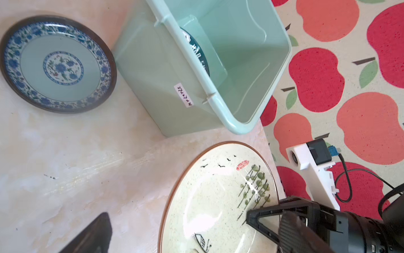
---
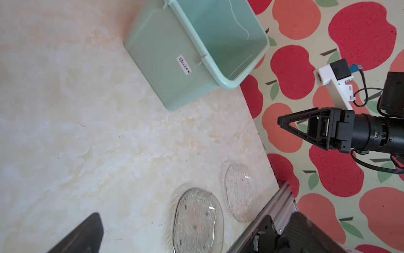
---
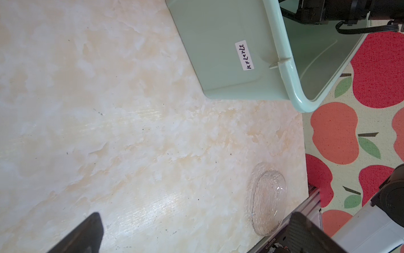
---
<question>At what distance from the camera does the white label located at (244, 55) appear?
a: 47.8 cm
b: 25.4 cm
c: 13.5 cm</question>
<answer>b</answer>
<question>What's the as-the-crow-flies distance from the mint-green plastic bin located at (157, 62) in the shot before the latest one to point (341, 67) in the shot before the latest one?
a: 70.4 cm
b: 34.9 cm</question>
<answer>b</answer>
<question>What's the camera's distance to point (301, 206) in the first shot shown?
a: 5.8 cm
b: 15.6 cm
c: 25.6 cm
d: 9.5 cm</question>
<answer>c</answer>
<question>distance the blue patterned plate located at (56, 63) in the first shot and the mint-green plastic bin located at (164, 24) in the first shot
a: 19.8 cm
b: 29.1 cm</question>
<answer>a</answer>
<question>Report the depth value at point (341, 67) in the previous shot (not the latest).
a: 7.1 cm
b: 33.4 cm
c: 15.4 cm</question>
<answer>b</answer>
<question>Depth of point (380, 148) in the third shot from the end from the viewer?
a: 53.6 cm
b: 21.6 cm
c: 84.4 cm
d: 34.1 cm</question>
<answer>a</answer>
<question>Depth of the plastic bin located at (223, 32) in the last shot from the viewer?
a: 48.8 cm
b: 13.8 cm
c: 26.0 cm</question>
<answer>c</answer>
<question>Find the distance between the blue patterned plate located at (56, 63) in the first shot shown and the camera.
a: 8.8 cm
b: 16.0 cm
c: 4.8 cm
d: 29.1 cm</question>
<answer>d</answer>
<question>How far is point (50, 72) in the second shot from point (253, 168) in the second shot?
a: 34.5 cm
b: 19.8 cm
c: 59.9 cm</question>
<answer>c</answer>
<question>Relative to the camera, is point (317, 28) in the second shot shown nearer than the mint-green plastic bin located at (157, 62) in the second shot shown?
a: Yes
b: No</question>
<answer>b</answer>
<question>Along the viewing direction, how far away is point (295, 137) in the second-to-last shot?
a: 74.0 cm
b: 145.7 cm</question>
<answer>a</answer>
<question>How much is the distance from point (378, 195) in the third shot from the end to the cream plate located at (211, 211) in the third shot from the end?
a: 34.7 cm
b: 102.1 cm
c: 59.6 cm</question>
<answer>c</answer>
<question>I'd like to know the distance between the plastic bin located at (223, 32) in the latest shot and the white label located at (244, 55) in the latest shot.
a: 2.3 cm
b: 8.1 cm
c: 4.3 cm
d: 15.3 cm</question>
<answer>c</answer>
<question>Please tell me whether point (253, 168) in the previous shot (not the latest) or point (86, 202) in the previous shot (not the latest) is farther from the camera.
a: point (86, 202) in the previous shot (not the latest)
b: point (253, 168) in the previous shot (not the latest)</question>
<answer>b</answer>
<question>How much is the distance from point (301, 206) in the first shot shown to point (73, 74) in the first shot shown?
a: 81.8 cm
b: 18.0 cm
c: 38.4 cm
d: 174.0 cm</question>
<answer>c</answer>
